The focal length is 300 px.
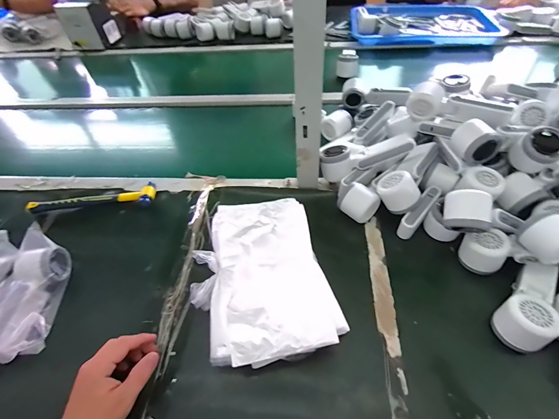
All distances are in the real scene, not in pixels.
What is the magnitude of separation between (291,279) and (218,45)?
1019mm

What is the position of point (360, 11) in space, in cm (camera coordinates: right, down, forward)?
(28.5, -69.4, 106.3)

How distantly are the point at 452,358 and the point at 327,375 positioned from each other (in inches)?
6.71

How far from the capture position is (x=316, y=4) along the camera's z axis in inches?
14.28

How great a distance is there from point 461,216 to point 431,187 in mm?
98

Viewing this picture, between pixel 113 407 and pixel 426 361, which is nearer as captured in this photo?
pixel 113 407

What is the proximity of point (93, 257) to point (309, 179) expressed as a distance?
419 mm

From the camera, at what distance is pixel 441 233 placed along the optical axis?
1.652 ft

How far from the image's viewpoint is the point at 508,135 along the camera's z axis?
495 mm

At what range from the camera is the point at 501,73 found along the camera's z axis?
1.010m

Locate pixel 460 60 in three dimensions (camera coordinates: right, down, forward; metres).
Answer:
(0.608, -0.501, 1.017)

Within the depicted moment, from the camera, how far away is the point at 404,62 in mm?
1034

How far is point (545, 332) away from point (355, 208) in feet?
0.931

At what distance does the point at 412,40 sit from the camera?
988 mm

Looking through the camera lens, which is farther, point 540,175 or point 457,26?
point 457,26

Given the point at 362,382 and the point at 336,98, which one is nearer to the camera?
the point at 362,382

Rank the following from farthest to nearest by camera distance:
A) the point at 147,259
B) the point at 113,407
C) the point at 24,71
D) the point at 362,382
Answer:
the point at 24,71, the point at 147,259, the point at 362,382, the point at 113,407

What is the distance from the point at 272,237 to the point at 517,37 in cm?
110.8

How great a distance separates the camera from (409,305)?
1.459 feet

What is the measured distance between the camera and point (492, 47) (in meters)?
0.997

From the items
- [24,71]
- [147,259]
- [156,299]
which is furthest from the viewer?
[24,71]

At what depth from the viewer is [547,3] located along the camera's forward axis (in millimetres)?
1095

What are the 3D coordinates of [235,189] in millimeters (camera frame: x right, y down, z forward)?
(-86, -39, 590)
